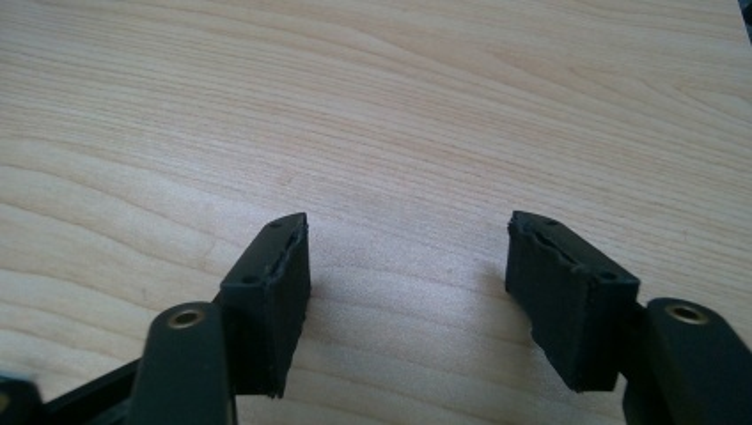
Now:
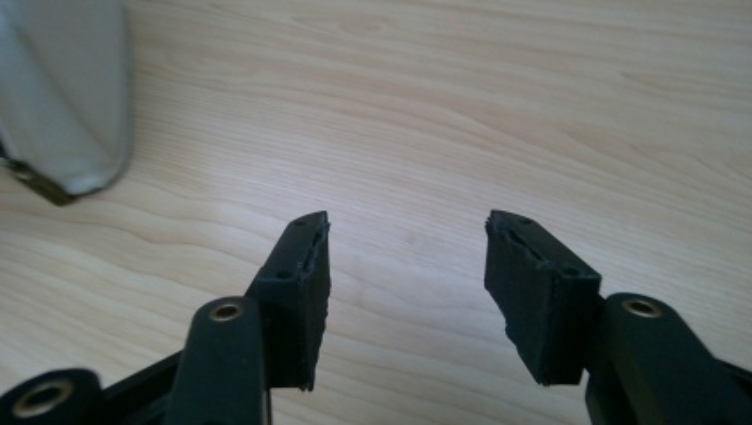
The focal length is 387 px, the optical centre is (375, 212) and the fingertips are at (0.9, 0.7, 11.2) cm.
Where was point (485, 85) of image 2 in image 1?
[396, 3]
